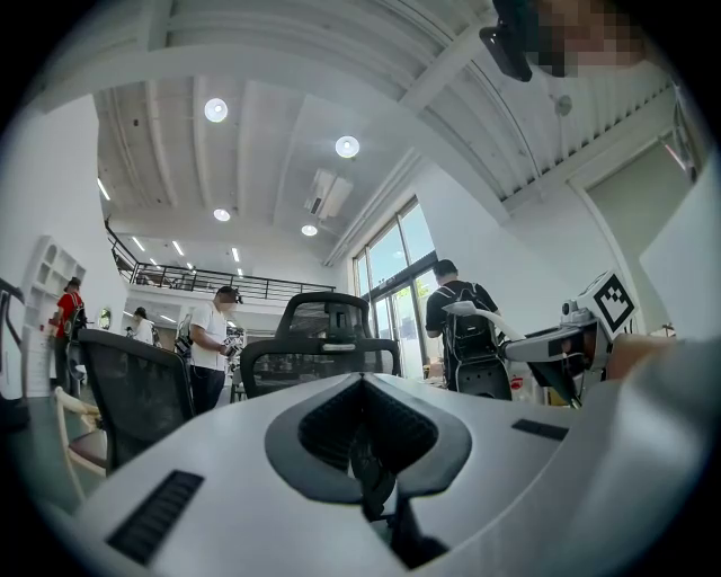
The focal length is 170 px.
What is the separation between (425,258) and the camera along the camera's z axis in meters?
3.335

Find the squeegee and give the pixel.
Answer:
(463, 308)

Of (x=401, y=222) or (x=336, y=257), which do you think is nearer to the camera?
(x=401, y=222)

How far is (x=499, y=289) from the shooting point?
1.883 metres

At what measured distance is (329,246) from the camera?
6.280 meters

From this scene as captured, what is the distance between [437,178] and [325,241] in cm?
432.9

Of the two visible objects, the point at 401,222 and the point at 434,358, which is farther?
the point at 401,222

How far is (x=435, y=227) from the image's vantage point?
2862 mm

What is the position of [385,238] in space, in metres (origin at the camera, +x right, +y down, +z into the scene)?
(0.727, -1.467, 4.646)

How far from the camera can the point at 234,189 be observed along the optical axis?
3783mm

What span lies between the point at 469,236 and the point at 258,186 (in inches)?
205.45

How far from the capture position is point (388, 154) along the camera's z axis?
3262 millimetres

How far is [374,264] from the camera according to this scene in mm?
4996

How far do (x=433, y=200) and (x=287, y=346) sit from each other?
353.1cm

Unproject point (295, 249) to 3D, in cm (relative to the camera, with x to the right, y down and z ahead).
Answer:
(-230.4, -145.5, 577.5)

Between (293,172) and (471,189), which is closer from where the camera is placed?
(471,189)

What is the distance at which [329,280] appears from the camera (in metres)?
6.338

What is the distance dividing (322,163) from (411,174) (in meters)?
2.122
